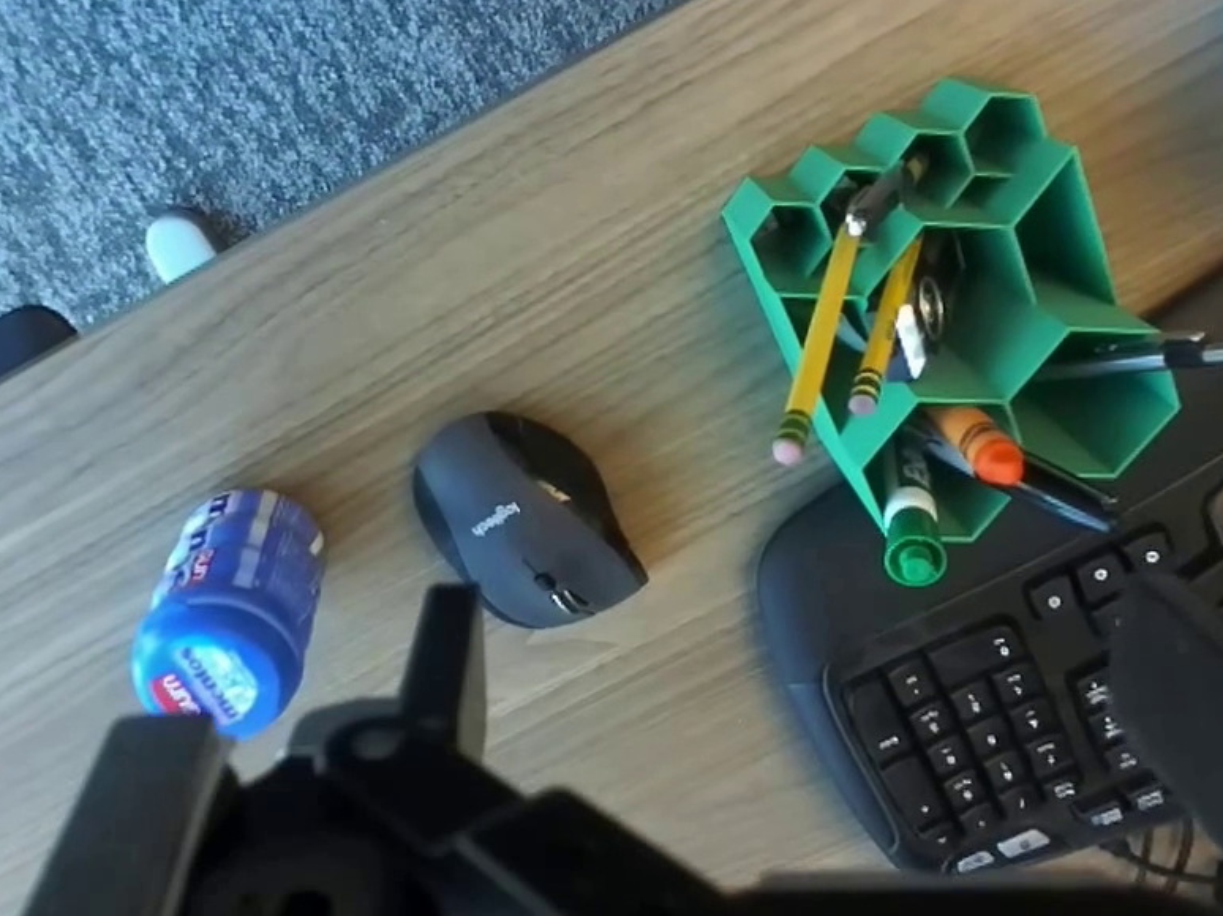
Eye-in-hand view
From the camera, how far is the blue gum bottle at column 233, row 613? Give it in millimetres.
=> roughly 383 millimetres
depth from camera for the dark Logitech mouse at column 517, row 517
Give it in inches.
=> roughly 17.3 inches
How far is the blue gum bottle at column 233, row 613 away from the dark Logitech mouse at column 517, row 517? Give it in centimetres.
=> roughly 11.1 centimetres
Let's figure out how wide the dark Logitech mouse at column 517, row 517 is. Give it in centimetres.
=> roughly 6.9 centimetres
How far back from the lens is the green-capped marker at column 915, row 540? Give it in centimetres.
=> roughly 36.4 centimetres
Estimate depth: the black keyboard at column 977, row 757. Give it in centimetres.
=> roughly 49.4 centimetres
